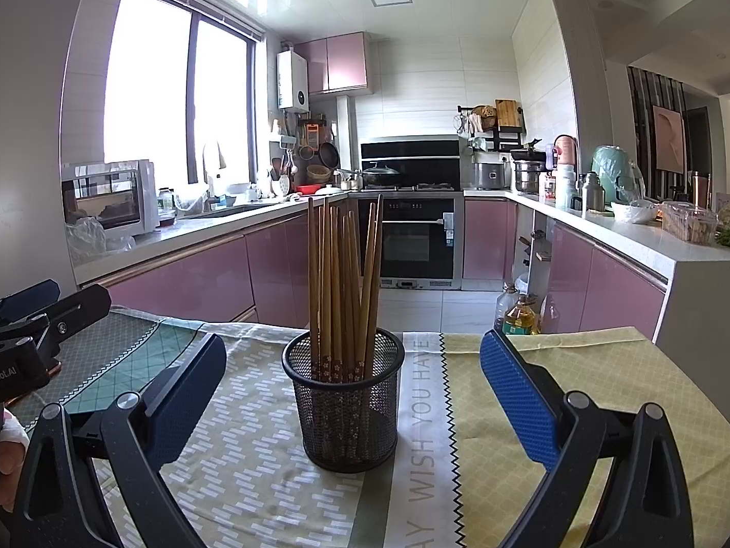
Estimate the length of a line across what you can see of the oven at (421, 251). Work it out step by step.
Physical size ≈ 77.2 cm
Opposite edges: (421, 288), (422, 191)
Apparent size = √((422 - 421)² + (288 - 191)²) = 97 px
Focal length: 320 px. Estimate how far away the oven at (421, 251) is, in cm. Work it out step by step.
Depth = focal length · physical size / apparent size = 320 · 77.2 / 97 = 254.7 cm
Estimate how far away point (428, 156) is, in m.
2.625
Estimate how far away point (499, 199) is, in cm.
215.5
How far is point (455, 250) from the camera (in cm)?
233.5
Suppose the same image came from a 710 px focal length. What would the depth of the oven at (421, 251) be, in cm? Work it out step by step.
Depth = focal length · physical size / apparent size = 710 · 77.2 / 97 = 565.1 cm
